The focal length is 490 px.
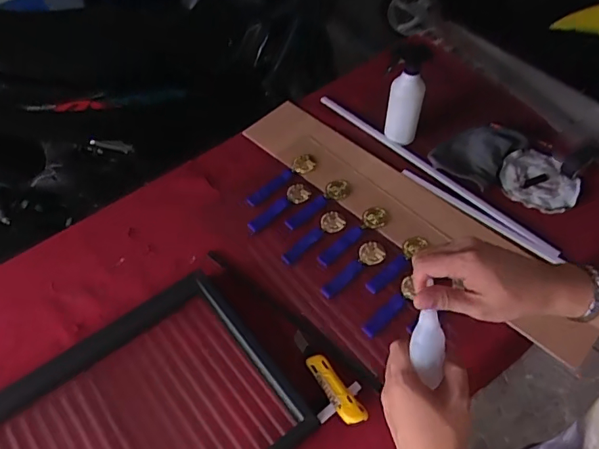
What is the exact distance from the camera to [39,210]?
1.595 meters

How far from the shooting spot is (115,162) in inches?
61.37

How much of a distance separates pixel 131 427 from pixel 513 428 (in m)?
1.165

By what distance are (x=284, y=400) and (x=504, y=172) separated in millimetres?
643

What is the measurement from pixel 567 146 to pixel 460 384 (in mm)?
787

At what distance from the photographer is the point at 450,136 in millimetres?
1122

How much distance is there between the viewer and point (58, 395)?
83.8 centimetres

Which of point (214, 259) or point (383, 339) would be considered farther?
point (214, 259)

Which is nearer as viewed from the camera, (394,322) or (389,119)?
(394,322)

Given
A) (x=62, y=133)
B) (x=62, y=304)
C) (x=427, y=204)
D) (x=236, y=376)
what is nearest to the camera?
(x=236, y=376)

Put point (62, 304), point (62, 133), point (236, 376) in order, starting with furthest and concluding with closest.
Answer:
point (62, 133) > point (62, 304) > point (236, 376)

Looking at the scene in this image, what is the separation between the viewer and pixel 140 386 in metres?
0.832

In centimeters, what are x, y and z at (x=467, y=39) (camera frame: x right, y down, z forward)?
(43.2, -47.4, 125.3)

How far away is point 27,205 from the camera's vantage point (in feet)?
5.211

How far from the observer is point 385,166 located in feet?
3.402

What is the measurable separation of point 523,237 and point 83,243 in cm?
84.1

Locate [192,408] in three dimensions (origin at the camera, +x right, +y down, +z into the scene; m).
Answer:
(-0.177, 0.304, 0.808)

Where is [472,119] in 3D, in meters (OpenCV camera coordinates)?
(0.394, -0.240, 1.114)

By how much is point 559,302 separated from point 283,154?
0.746m

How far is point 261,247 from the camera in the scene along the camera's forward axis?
934 mm

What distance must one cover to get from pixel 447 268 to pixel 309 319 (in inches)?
17.22

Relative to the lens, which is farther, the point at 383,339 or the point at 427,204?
the point at 427,204

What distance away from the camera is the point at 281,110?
3.794 ft
